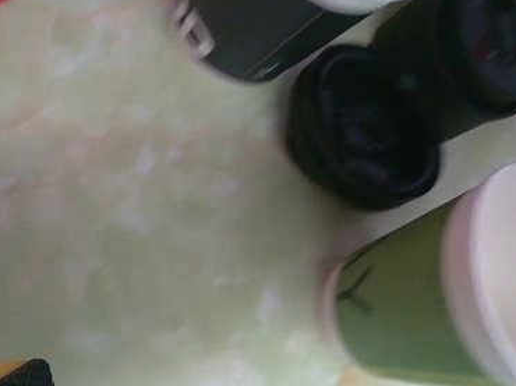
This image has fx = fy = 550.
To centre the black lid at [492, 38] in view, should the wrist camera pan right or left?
right

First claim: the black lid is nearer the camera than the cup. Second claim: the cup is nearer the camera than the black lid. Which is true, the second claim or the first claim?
the second claim

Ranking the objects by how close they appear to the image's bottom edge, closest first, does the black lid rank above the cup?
no

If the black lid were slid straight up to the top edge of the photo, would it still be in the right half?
yes

